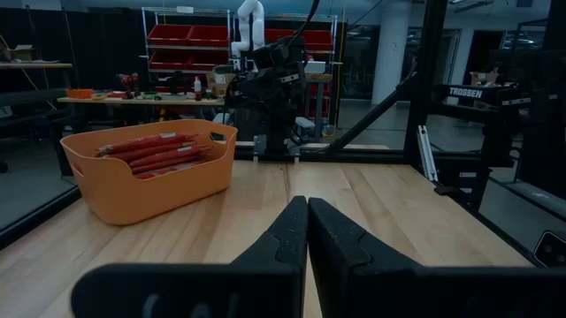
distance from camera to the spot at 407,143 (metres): 0.77
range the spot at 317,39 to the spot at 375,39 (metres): 1.29
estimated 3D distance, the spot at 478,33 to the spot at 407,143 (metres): 4.80
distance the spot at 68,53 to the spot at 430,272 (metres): 4.63
